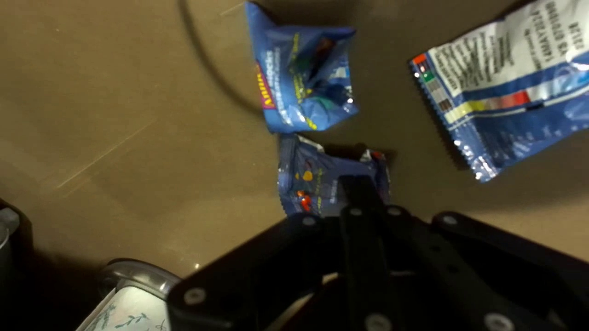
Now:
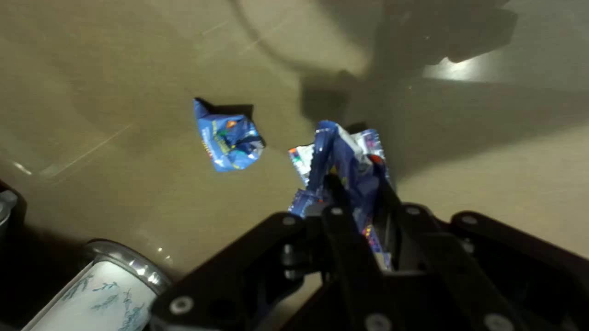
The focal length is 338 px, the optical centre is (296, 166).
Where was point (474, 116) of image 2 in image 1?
out of view
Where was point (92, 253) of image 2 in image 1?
[113, 278]
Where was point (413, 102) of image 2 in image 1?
out of view
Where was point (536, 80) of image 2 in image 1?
out of view
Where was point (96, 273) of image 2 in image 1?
[118, 304]
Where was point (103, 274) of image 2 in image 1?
[127, 304]
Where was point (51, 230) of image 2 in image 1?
[64, 253]
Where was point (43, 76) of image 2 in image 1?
[14, 25]
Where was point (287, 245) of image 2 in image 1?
on the gripper
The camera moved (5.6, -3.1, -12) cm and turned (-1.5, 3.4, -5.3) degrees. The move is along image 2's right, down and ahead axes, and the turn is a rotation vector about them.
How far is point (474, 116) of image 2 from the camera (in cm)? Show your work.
Same point in image 1: out of view, so can't triangulate
Depth ≈ 21.2 cm
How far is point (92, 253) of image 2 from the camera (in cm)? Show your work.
Same point in image 1: (113, 278)
Lens distortion: small
Without the rotation = (113, 278) rotated by (1.5, -3.4, 5.3) degrees = (78, 253)
Parallax in x = 78 - 92 = -14 px
Pixels from centre = 78 - 296 = -218 px
Depth = (focal length × move right - pixels from centre × move ahead) / parallax = (338 × 5.6 - (-218) × (-12)) / (-14) = (1892.8 - 2616) / (-14) = -723.2 / (-14) = 51.7 cm
